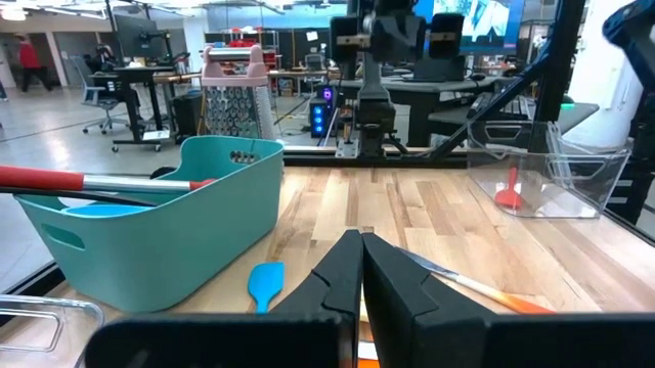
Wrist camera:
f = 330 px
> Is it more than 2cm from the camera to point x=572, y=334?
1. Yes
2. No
1. Yes
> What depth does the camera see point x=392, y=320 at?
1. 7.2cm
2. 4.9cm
1. 7.2cm
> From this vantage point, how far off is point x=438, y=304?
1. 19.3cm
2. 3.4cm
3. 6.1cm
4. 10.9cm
3. 6.1cm
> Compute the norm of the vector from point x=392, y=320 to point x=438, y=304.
1.5cm.
